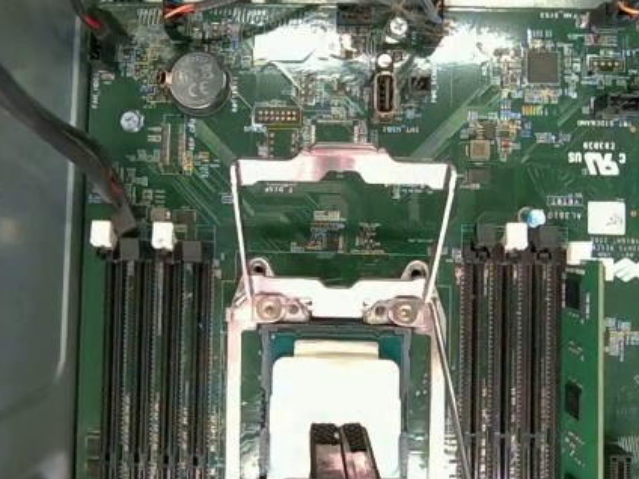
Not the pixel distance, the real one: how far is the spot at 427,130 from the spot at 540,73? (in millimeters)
About 45 mm apart.
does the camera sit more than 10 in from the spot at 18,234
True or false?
False.
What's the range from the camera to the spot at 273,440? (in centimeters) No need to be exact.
I'd estimate 20 cm.
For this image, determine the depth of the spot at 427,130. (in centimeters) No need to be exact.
Maybe 21 cm.
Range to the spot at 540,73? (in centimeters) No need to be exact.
It's roughly 21 cm from the lens.
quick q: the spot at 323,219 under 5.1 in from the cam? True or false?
False.
